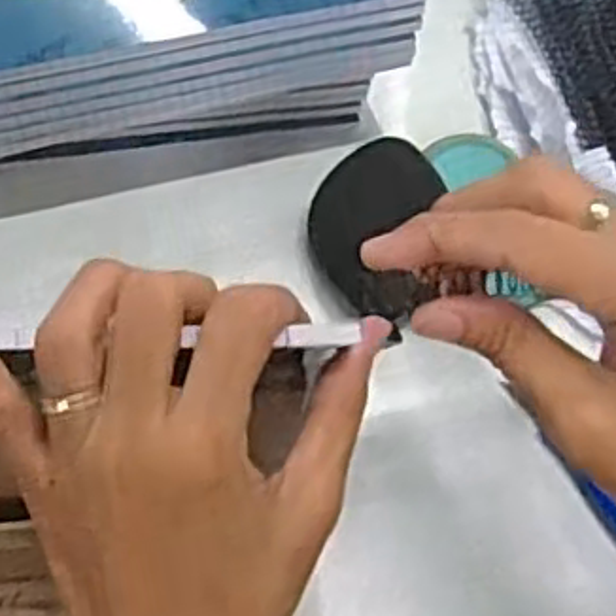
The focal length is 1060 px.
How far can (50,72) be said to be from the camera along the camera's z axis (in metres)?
0.425

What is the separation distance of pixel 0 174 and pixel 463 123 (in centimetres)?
23.1

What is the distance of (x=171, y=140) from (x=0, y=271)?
0.319 feet

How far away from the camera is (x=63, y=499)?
0.299m

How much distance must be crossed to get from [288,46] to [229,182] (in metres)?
0.076

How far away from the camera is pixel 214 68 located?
454 mm

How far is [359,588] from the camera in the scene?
17.01 inches

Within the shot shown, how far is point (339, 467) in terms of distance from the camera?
31.8cm

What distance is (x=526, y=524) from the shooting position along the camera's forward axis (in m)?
0.458

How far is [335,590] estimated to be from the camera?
0.429 m

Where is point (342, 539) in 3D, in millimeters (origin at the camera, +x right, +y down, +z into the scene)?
(14, 94, 441)

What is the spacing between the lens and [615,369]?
0.303 meters

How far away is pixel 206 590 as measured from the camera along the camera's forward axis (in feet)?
0.969

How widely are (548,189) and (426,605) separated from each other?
199 mm

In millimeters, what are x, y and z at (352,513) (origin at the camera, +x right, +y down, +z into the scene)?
(18, 85, 448)

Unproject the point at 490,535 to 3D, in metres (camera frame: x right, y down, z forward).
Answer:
(0.075, 0.094, 0.449)
